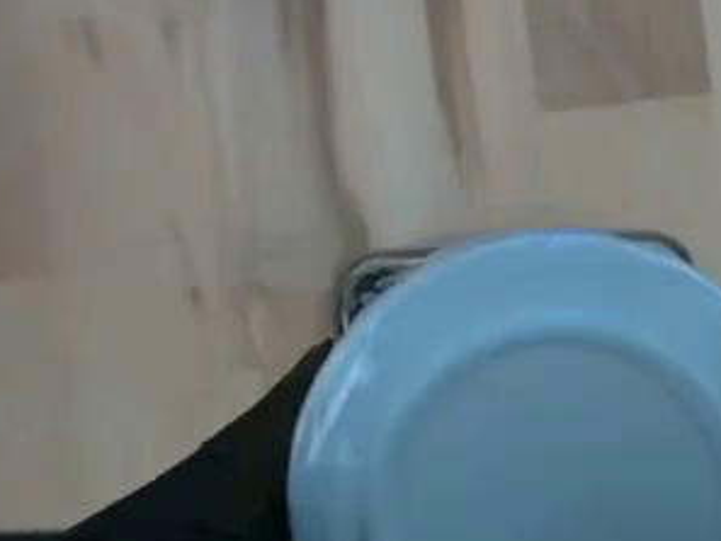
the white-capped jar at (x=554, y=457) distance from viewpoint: 2.6 inches
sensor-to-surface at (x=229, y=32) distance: 8.5 inches
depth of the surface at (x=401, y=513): 2.6 inches
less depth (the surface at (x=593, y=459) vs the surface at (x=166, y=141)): the surface at (x=593, y=459)
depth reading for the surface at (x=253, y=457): 3.0 inches
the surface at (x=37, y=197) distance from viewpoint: 8.8 inches
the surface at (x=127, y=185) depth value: 8.6 inches
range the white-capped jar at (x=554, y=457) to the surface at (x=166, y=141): 6.9 inches
